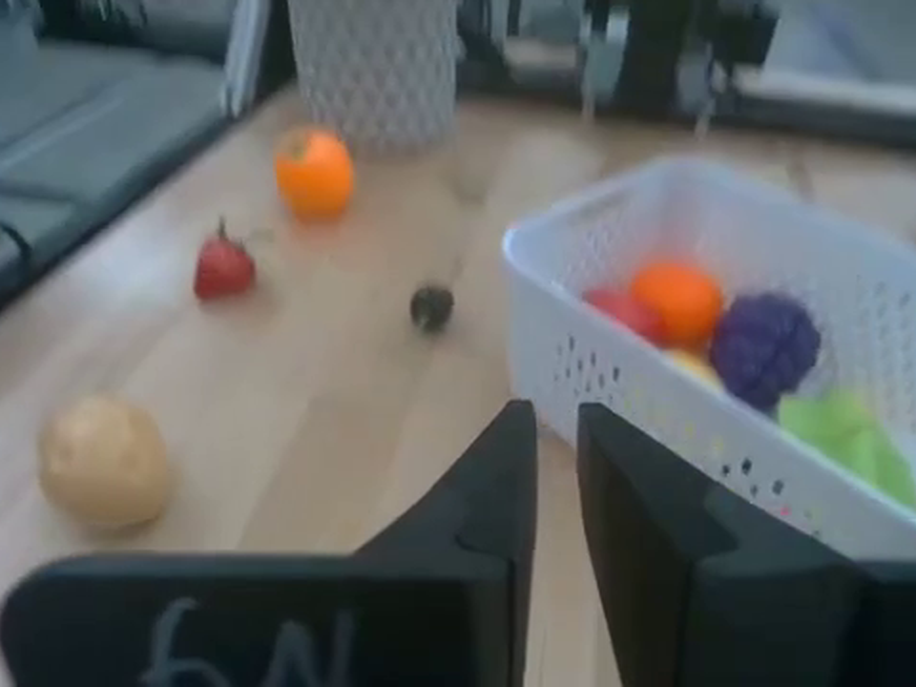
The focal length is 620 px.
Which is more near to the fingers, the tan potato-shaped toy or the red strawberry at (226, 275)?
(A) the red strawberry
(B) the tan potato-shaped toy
B
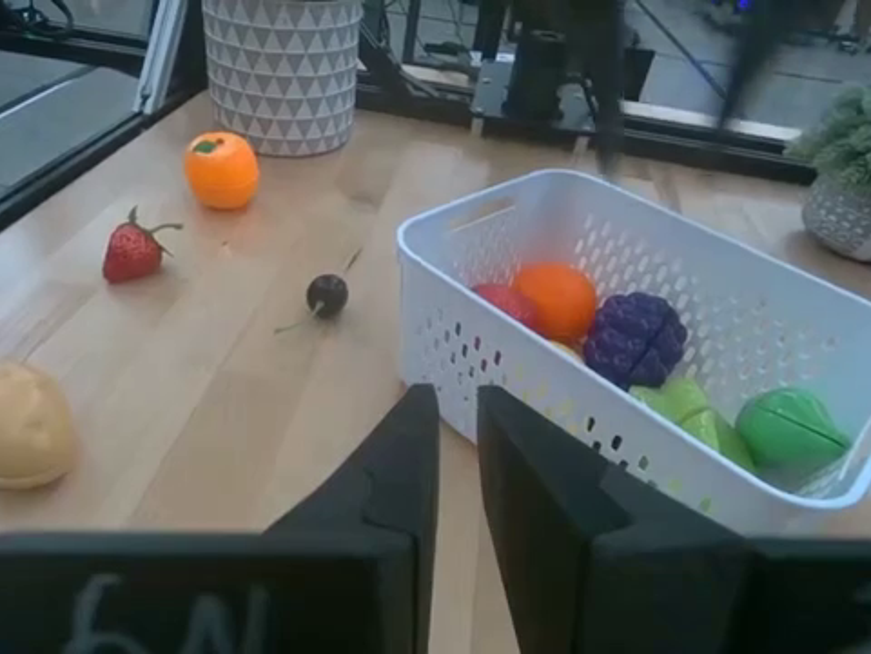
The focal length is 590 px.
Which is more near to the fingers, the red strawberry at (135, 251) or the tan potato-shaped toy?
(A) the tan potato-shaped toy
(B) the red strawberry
A
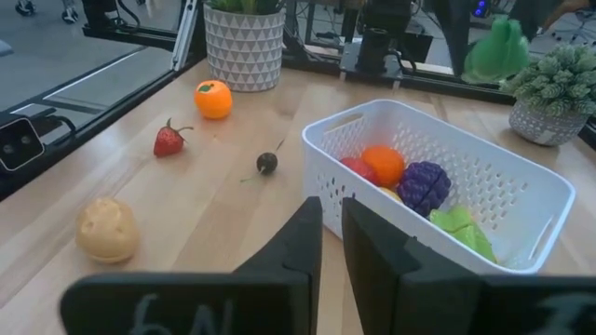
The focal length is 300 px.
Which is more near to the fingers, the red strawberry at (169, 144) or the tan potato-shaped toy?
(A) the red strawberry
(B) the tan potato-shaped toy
B
